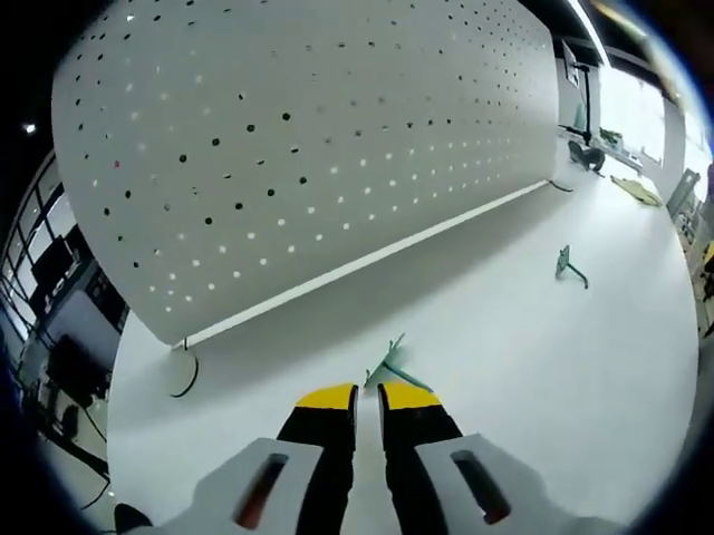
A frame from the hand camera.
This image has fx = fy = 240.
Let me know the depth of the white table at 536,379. 117 mm
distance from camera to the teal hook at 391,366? 149 mm
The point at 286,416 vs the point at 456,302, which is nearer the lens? the point at 286,416
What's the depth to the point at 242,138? 125 mm
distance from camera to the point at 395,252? 248 mm
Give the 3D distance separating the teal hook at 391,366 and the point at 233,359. 131 mm
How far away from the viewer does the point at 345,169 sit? 175 mm
